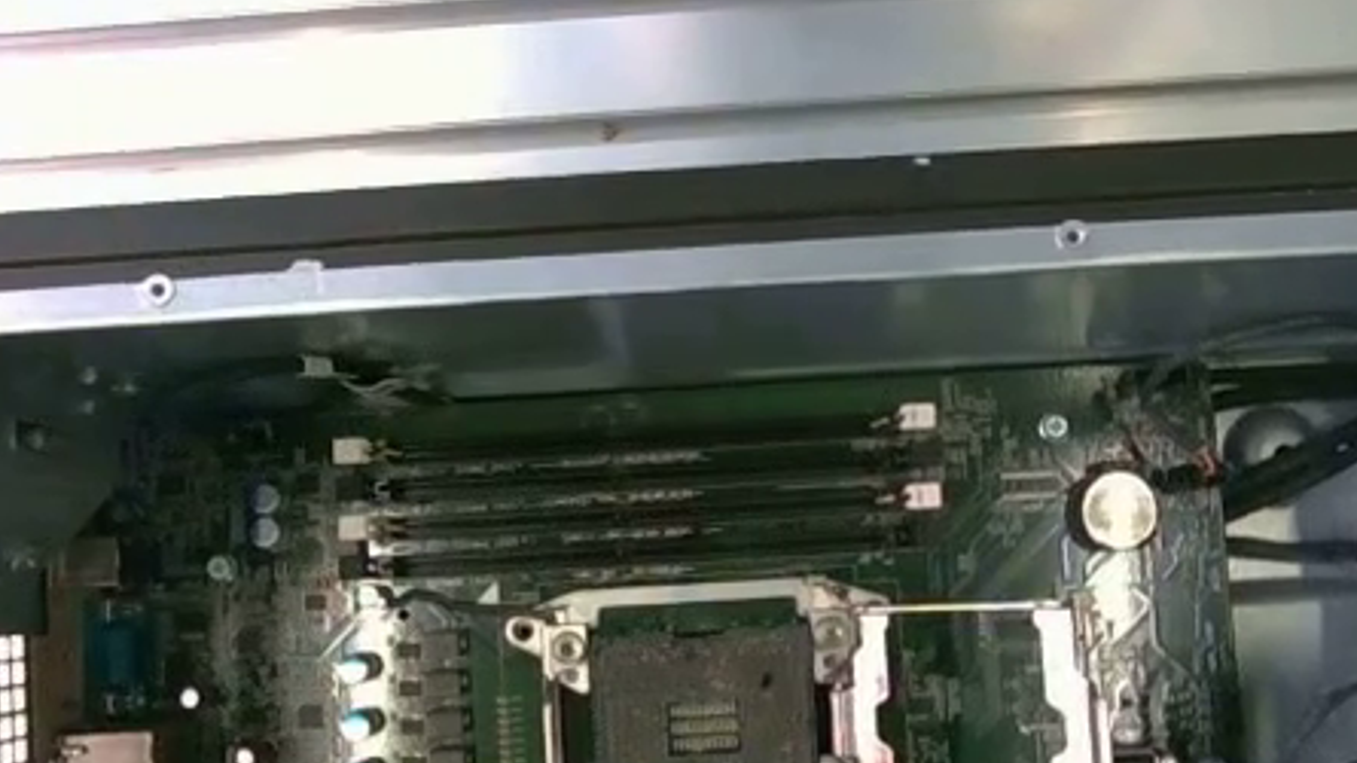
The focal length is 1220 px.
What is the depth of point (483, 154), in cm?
36.4
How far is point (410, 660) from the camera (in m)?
0.325
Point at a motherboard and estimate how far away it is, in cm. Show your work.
Location: (373, 624)
Edge pixels: (77, 721), (1239, 721)
Size in pixels = 1239 − 77 = 1162 px
True size ≈ 30.5 cm
Distance from the camera = focal length × true size ÷ size in pixels = 1220 × 30.5 ÷ 1162 = 32.0 cm
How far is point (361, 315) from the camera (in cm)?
18.8
